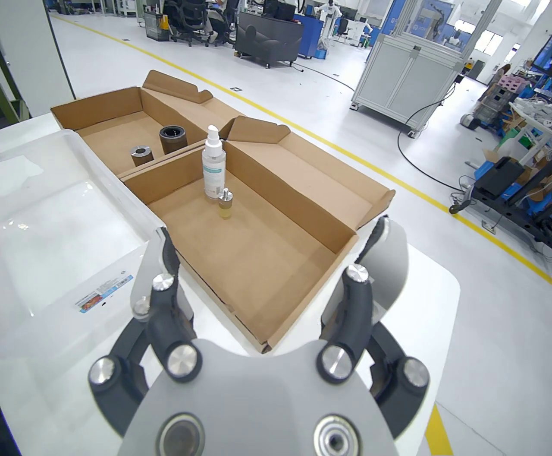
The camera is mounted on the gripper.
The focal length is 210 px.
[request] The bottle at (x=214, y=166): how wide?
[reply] Something like 4.0 centimetres.
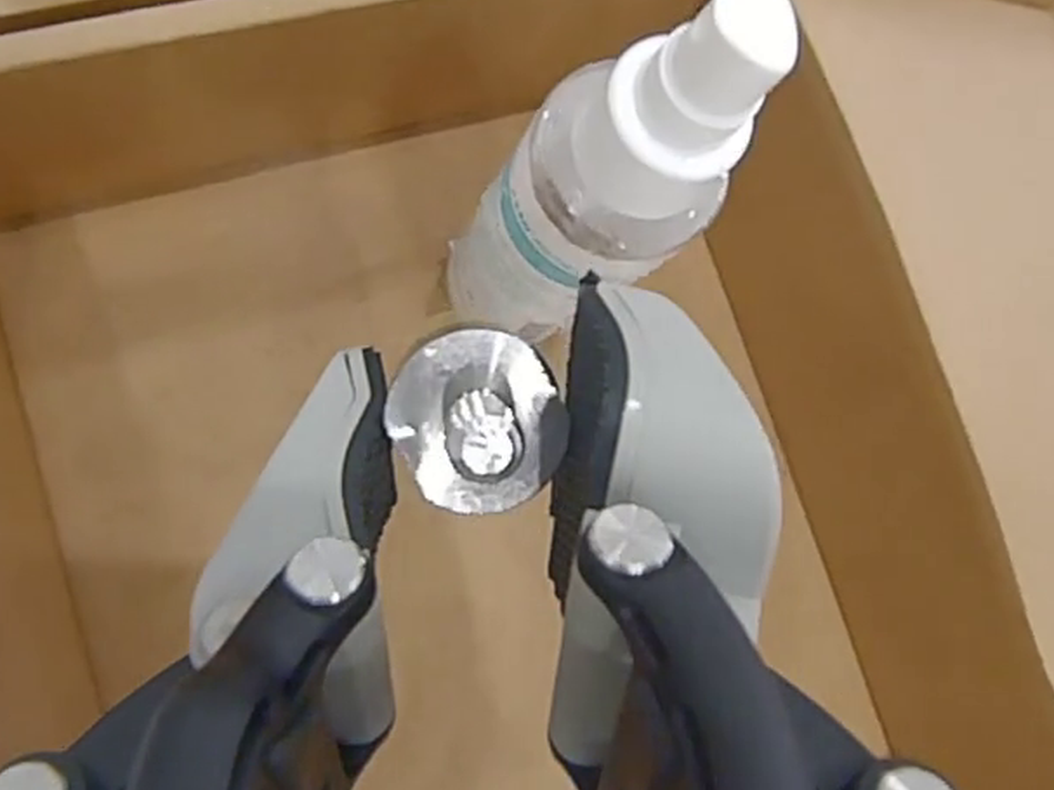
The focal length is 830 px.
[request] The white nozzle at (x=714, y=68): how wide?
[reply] Something like 1.7 centimetres.
